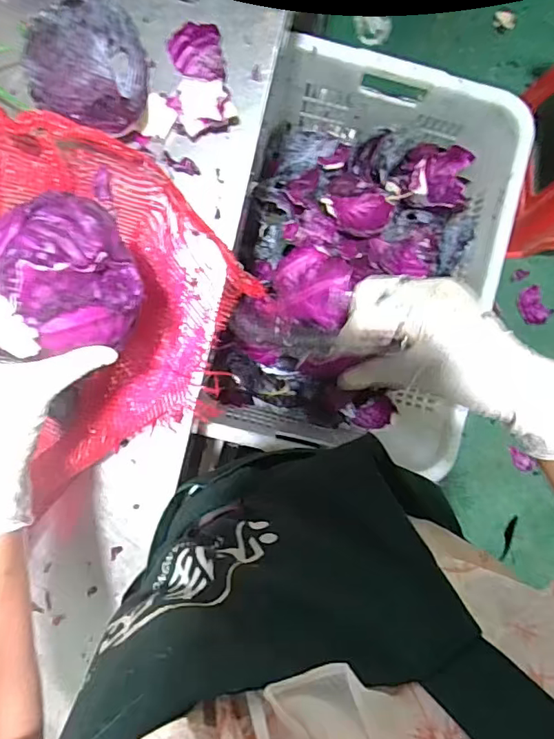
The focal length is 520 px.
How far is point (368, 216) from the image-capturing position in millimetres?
831

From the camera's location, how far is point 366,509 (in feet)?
0.971

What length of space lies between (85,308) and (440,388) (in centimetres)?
23.5

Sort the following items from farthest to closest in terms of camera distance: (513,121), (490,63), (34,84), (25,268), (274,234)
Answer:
1. (490,63)
2. (274,234)
3. (513,121)
4. (34,84)
5. (25,268)

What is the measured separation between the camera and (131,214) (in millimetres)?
550

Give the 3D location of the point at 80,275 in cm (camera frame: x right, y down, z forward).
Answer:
(-12.9, -6.2, 34.2)

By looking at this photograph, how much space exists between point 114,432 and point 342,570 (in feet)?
1.053

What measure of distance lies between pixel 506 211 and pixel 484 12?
784 millimetres

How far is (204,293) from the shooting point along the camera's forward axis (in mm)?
540

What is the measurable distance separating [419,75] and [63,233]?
63.2 centimetres

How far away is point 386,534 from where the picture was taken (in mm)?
278

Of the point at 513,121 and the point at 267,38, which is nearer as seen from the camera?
the point at 267,38

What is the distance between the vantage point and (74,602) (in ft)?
1.818

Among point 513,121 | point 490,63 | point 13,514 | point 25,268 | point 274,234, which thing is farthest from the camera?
point 490,63

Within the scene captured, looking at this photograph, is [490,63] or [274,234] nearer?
[274,234]

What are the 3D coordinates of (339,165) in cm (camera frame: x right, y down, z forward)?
(11.2, -36.5, 93.6)

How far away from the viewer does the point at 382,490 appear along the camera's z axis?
29.9 cm

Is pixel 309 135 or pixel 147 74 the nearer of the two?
pixel 147 74

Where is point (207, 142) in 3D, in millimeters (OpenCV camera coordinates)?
(-73, -239, 548)

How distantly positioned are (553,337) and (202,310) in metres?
0.997

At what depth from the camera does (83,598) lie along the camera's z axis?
0.554 metres

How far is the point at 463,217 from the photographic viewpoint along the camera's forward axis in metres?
0.867

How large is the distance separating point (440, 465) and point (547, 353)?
0.654 meters
